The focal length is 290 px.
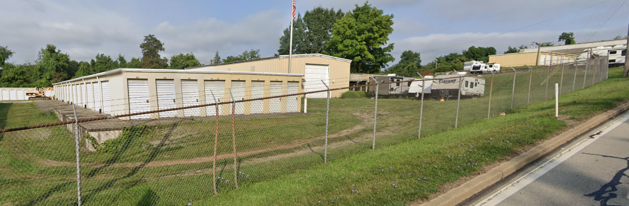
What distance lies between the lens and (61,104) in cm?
3041

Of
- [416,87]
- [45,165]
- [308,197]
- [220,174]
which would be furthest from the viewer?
[416,87]

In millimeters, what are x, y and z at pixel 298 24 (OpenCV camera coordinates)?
(-3626, -18071, 66688)

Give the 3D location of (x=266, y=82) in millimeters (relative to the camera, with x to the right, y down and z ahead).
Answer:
(-2867, -1253, 17578)

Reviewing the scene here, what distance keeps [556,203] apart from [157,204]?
232 inches

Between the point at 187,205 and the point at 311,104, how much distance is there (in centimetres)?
1651

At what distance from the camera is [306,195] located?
4562mm

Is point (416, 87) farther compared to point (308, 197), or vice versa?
point (416, 87)

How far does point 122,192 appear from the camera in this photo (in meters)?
5.33

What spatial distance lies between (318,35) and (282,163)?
203ft

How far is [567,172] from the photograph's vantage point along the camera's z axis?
16.5 feet

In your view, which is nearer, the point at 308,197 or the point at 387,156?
the point at 308,197

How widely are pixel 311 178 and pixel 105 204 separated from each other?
347 cm

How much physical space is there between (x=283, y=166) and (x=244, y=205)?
2106 mm

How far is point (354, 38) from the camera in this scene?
138 ft

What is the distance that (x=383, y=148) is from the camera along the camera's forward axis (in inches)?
293

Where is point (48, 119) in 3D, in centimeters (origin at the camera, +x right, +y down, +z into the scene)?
(-1597, 100, 1748)

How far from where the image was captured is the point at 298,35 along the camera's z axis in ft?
214

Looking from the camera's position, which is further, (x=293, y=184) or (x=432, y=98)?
(x=432, y=98)

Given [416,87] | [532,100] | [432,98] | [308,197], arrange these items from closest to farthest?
[308,197], [532,100], [432,98], [416,87]

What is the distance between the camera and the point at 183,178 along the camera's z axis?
6.03 meters

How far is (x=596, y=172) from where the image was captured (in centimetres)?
496

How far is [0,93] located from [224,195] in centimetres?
6387
